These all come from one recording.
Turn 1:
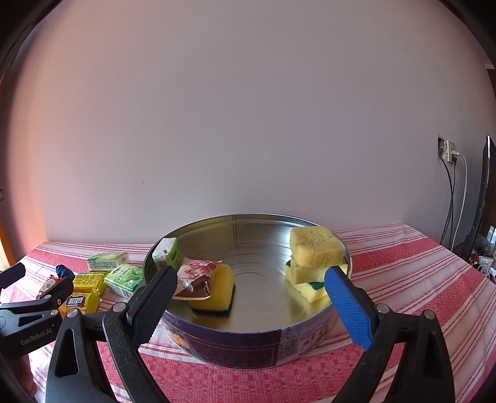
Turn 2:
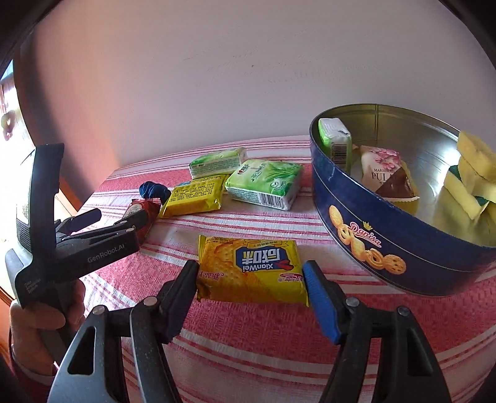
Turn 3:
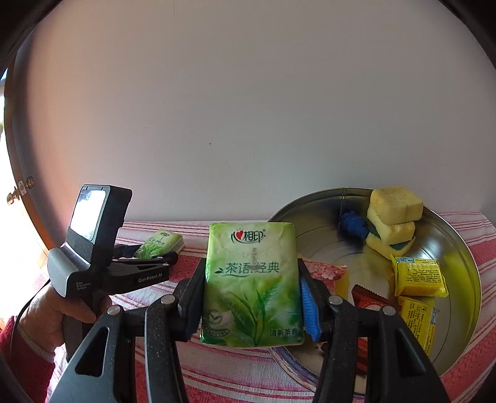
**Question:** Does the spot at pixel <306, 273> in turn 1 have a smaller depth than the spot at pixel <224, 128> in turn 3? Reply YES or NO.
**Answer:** YES

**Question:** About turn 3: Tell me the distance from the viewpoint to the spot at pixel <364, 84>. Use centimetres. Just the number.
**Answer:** 17.9

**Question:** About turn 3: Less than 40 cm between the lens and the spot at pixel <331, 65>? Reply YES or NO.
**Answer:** YES

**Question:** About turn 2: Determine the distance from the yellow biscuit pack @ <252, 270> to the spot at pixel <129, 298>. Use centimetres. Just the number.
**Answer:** 13.5

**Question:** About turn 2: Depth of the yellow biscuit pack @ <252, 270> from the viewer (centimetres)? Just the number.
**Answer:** 11.2

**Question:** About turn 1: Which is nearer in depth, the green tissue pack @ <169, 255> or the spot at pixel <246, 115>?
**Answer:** green tissue pack @ <169, 255>

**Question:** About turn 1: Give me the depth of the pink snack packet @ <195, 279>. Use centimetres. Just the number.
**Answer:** 19.3

